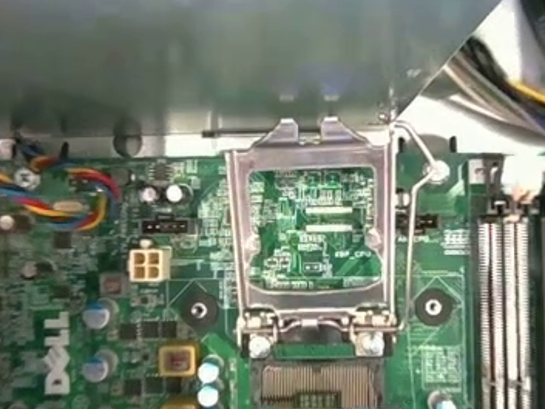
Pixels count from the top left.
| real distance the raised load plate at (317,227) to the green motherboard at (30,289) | 97 mm. |
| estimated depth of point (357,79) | 135 mm. |
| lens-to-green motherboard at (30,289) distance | 203 mm. |
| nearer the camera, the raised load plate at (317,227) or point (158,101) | Point (158,101). |
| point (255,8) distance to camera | 92 mm. |
